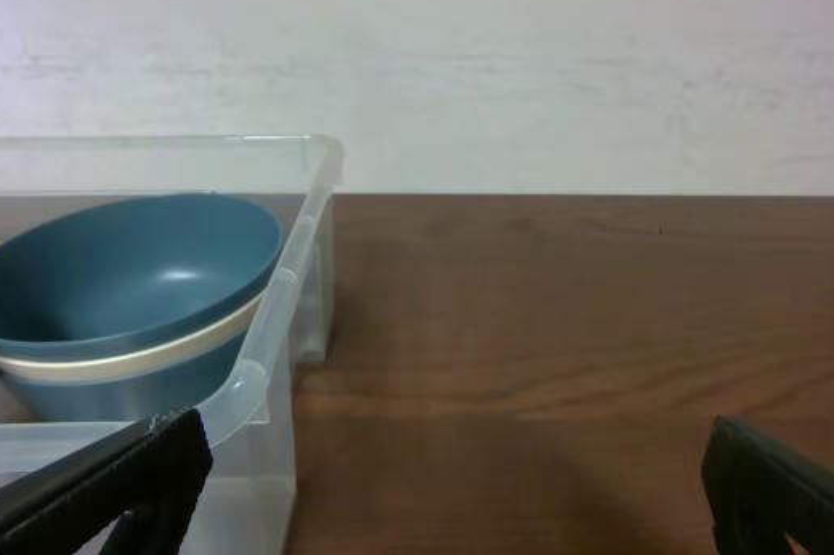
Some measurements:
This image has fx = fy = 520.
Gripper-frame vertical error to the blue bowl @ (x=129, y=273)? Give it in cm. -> Down by 8cm.
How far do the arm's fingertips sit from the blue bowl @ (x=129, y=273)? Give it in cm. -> ~34cm.
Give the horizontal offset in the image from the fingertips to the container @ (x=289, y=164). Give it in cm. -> Left by 12cm.
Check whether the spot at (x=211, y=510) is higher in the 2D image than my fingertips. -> No.
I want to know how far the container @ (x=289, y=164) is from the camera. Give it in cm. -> ~37cm.
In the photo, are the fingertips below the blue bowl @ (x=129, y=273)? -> Yes.
